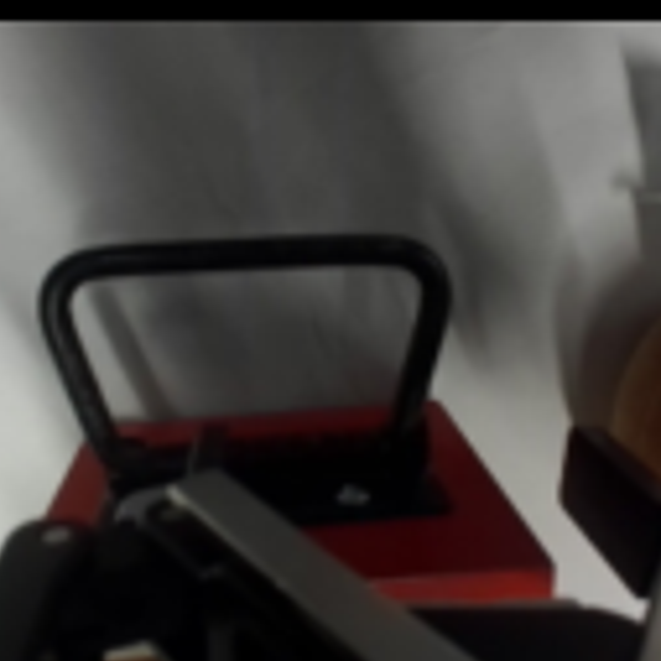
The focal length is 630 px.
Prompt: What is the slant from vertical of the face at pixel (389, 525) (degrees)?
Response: About 5°

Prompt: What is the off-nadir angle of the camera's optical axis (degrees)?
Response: About 21°

